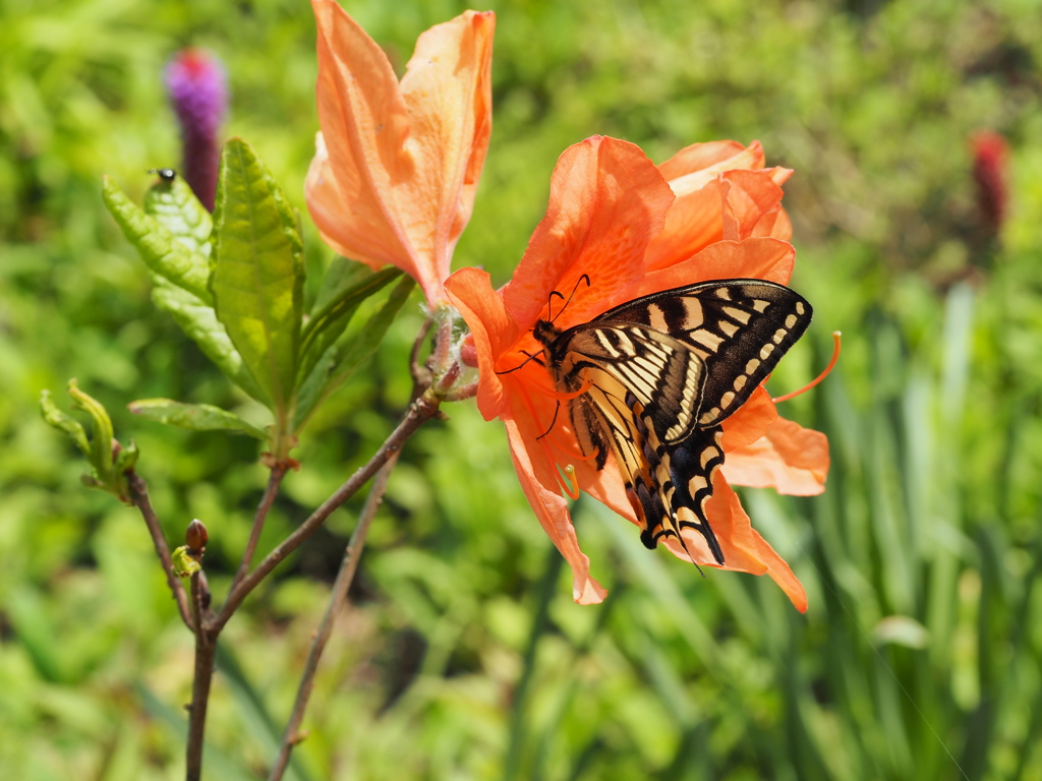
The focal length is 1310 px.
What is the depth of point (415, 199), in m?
0.231
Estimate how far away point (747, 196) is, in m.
0.218
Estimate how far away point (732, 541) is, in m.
0.226
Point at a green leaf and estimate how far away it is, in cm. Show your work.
Position in the image: (258, 272)
Edges: (237, 138), (277, 420)
Apparent size = sqrt((277 - 237)^2 + (420 - 138)^2) = 285 px
True size: about 4.7 cm
Distance = focal length * true size / apparent size = 1310 * 4.7 / 285 = 21.6 cm
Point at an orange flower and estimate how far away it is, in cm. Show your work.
Position in the image: (620, 269)
Edges: (620, 140), (675, 553)
Apparent size = sqrt((675 - 620)^2 + (553 - 140)^2) = 417 px
True size: about 7.1 cm
Distance = focal length * true size / apparent size = 1310 * 7.1 / 417 = 22.3 cm
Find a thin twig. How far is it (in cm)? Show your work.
Position in the image: (331, 505)
Edges: (208, 627), (437, 397)
Apparent size = sqrt((437 - 208)^2 + (627 - 397)^2) = 325 px
True size: about 5.0 cm
Distance = focal length * true size / apparent size = 1310 * 5.0 / 325 = 20.2 cm
